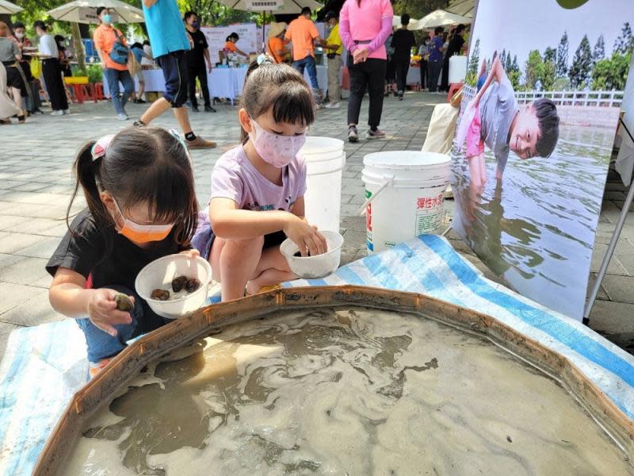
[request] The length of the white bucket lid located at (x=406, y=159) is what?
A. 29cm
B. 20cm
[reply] A
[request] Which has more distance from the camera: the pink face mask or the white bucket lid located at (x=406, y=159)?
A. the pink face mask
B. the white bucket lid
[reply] B
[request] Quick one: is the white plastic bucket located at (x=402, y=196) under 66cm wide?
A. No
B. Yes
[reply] B
